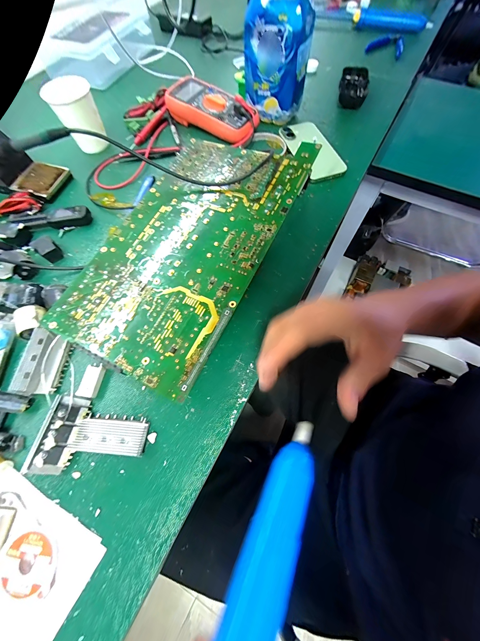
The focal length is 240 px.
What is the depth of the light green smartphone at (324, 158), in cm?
41.8
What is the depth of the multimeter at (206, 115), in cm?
44.8
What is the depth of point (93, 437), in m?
0.230
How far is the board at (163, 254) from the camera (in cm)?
31.2
